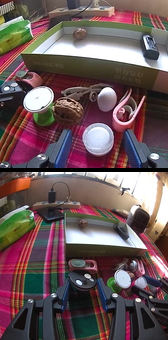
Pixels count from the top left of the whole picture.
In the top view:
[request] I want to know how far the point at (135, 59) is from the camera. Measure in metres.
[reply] 0.202 metres
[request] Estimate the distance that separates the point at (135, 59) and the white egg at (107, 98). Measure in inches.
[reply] 4.4 inches
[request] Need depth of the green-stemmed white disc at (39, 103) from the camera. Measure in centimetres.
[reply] 12.2 centimetres
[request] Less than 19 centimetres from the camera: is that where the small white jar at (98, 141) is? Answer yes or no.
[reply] yes
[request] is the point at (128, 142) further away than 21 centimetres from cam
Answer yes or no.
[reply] no
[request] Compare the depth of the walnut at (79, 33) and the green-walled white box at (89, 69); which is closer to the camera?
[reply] the green-walled white box
